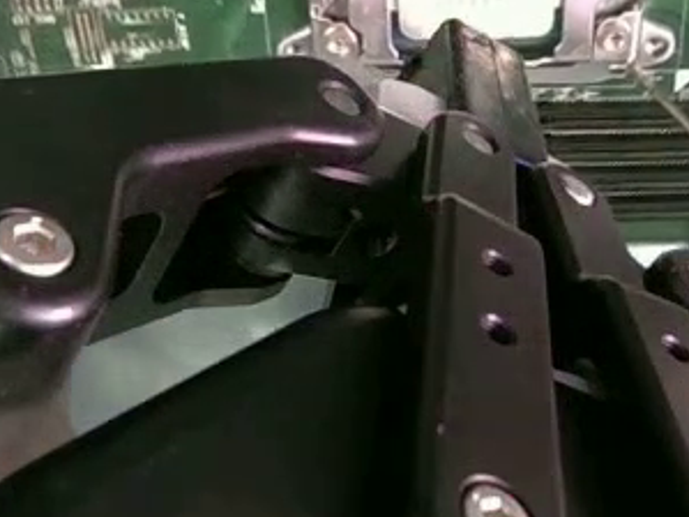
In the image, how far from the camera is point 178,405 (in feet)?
0.246

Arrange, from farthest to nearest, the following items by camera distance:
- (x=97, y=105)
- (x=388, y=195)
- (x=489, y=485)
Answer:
(x=388, y=195), (x=97, y=105), (x=489, y=485)

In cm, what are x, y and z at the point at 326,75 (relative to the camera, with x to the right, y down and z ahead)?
(-0.2, -2.4, 11.6)

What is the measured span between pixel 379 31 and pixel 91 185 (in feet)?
0.508

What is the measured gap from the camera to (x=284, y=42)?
23.8 centimetres

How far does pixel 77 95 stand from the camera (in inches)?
3.63

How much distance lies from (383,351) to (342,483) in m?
0.017

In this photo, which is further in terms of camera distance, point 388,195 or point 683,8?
point 683,8

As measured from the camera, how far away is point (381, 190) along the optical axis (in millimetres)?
115

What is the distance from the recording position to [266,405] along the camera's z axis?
78mm

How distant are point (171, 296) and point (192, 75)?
2.6 cm

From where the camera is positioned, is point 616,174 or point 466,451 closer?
point 466,451

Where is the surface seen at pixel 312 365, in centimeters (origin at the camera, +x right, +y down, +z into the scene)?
(-0.3, 0.9, 8.4)

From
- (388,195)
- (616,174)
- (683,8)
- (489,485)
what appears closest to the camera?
(489,485)

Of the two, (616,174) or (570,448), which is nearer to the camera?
(570,448)

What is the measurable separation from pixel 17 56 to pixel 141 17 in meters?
0.038

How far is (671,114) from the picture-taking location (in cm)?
23.8

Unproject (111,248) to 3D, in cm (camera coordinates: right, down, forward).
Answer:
(-2.0, -0.1, 7.9)

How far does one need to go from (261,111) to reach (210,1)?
0.140 metres

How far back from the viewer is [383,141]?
0.120 metres

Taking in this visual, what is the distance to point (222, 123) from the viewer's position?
0.326 feet

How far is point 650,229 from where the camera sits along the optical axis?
0.867ft
